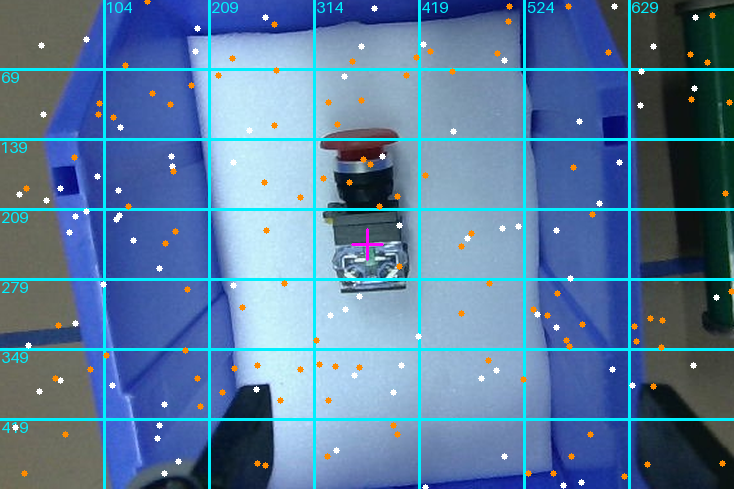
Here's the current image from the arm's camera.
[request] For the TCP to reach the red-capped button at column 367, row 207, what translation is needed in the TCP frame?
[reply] That's 3.5cm left, 3.1cm up and 12.6cm forward.
